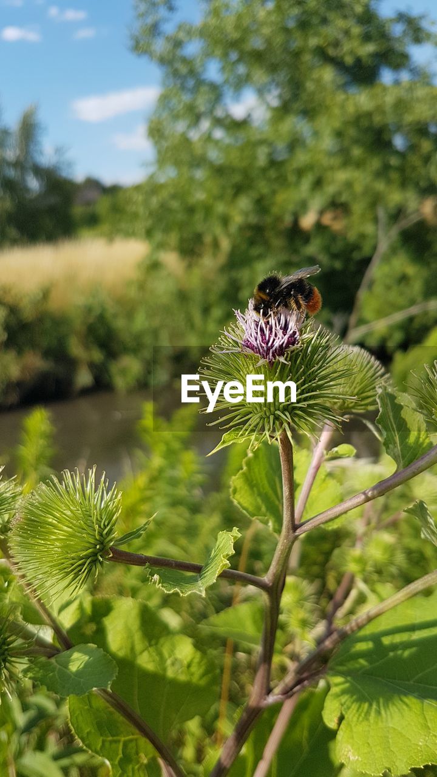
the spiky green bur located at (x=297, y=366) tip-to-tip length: 43 millimeters
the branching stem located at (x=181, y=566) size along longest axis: 37 millimeters
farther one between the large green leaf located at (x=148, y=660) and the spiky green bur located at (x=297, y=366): The large green leaf
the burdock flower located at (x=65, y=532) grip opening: 31 millimeters
